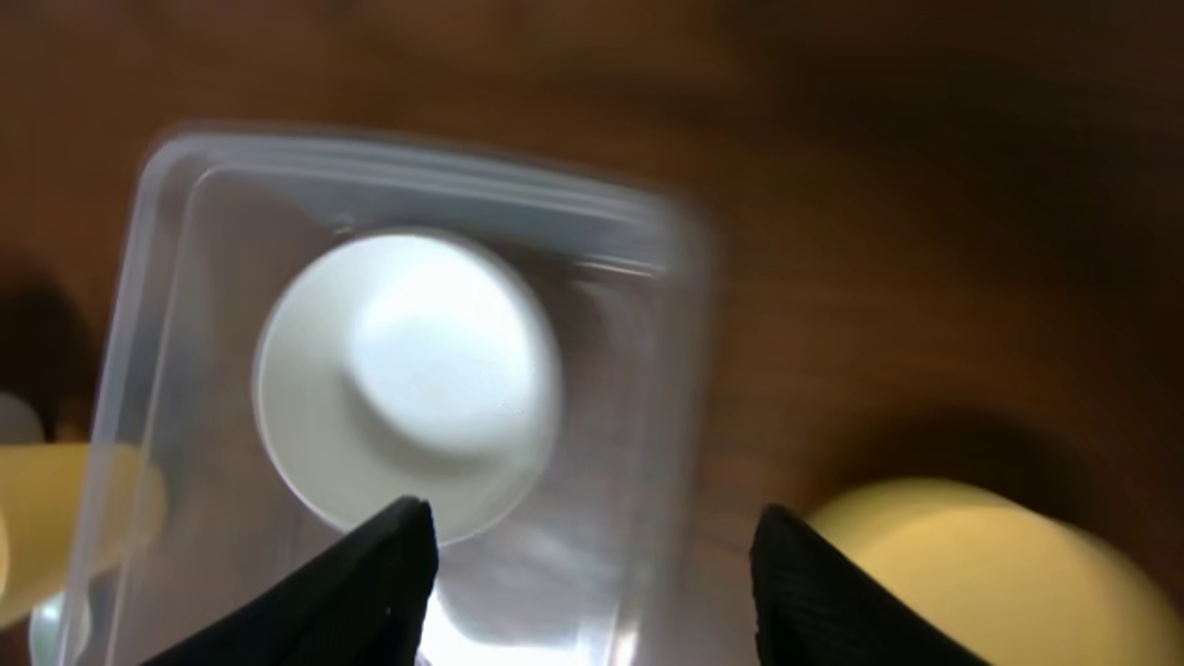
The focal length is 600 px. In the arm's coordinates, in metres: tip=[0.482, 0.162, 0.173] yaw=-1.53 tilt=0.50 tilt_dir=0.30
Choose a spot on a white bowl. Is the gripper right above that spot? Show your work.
White bowl: at (409, 357)
Spot straight below the gripper: (643, 429)
Offset right in the image ≈ -0.099 m
Offset up in the image ≈ 0.031 m
Image right, in the arm's axes = (cos(yaw), sin(yaw)) = (cos(-1.53), sin(-1.53)) = (0.041, -0.999)
Image up, in the arm's axes = (-sin(yaw), cos(yaw)) = (0.999, 0.041)
Move = offset right × image right + offset up × image up = -0.099 × (0.041, -0.999) + 0.031 × (0.999, 0.041) = (0.027, 0.100) m
Goal = tip + move = (0.482, 0.162) + (0.027, 0.100) = (0.509, 0.262) m
Length of the move = √(0.027² + 0.100²) = 0.104 m
Lined up (within 0.02 m)? 0.104 ≥ 0.02, so no
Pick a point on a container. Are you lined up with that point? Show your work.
Container: at (252, 200)
Spot straight below the gripper: (643, 429)
Offset right in the image ≈ -0.203 m
Offset up in the image ≈ 0.112 m
Image right, in the arm's axes = (cos(yaw), sin(yaw)) = (cos(-1.53), sin(-1.53)) = (0.041, -0.999)
Image up, in the arm's axes = (-sin(yaw), cos(yaw)) = (0.999, 0.041)
Move = offset right × image right + offset up × image up = -0.203 × (0.041, -0.999) + 0.112 × (0.999, 0.041) = (0.104, 0.207) m
Goal = tip + move = (0.482, 0.162) + (0.104, 0.207) = (0.586, 0.369) m
Length of the move = √(0.104² + 0.207²) = 0.232 m
Lined up (within 0.02 m)? 0.232 ≥ 0.02, so no
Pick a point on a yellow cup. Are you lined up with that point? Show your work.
Yellow cup: at (43, 468)
Spot straight below the gripper: (643, 429)
Offset right in the image ≈ -0.254 m
Offset up in the image ≈ -0.018 m
Image right, in the arm's axes = (cos(yaw), sin(yaw)) = (cos(-1.53), sin(-1.53)) = (0.041, -0.999)
Image up, in the arm's axes = (-sin(yaw), cos(yaw)) = (0.999, 0.041)
Move = offset right × image right + offset up × image up = -0.254 × (0.041, -0.999) + (-0.018) × (0.999, 0.041) = (-0.028, 0.253) m
Goal = tip + move = (0.482, 0.162) + (-0.028, 0.253) = (0.454, 0.415) m
Length of the move = √((-0.028)² + 0.253²) = 0.255 m
Lined up (within 0.02 m)? 0.255 ≥ 0.02, so no
